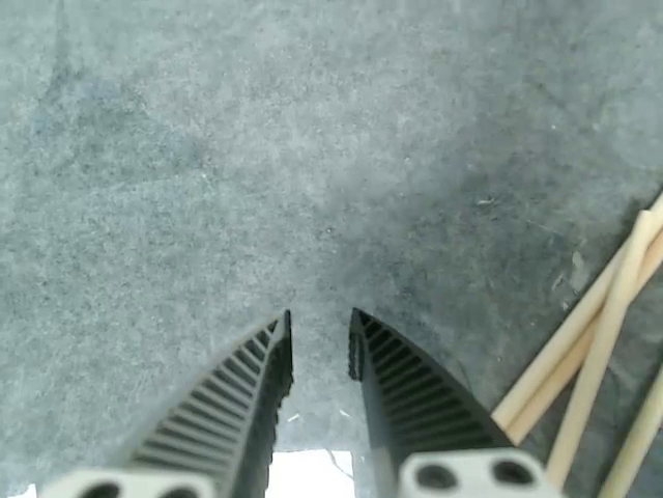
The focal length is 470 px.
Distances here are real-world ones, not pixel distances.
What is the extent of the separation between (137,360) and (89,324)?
2.4 cm

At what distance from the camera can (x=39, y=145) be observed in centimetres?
19.0

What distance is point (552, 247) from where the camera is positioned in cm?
15.5

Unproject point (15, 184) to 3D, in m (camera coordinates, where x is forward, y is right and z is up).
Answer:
(0.190, -0.128, 0.027)

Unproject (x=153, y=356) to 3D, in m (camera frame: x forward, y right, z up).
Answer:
(0.175, -0.066, -0.039)

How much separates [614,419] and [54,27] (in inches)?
10.04

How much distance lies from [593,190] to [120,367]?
7.03 inches

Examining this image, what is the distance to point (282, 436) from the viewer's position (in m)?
0.164

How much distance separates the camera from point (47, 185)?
0.188m

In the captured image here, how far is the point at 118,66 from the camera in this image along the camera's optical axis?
187 mm

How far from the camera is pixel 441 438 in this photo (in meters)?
0.083

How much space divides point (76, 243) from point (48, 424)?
0.230 ft

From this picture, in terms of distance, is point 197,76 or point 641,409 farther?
point 197,76

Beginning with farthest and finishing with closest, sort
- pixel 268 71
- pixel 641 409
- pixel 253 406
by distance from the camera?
pixel 268 71
pixel 641 409
pixel 253 406

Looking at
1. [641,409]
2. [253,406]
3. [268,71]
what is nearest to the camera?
[253,406]

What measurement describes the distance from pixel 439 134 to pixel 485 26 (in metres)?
0.041

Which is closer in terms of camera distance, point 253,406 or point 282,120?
point 253,406

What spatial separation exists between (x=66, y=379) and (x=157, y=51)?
0.132 m

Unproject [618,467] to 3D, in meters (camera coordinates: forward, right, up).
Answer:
(0.146, 0.091, -0.068)

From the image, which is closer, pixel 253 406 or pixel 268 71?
pixel 253 406

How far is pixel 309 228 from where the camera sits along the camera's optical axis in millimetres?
169

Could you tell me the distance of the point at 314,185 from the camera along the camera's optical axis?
0.170 m

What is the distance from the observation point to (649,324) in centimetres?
14.9
